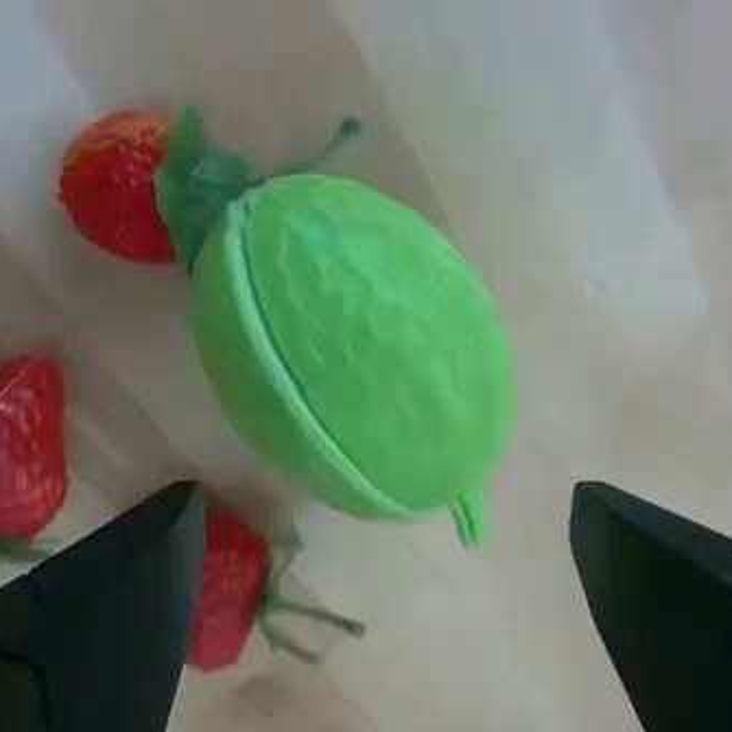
by how far is the leafy strawberry at (239, 597) above or below the gripper axis in the wrist cam image
Roughly is fine. Reply in plain English.
The leafy strawberry at (239, 597) is 4 centimeters down.

distance left right from fingers to the leafy strawberry at (239, 597)? Roughly is fine. Reply in plain English.
Best guess: 3 centimeters to the left.

Determine the left-right offset of the green fruit from the fingertips. Roughly is fine. Reply in plain English.
It's 1 centimeter to the left.

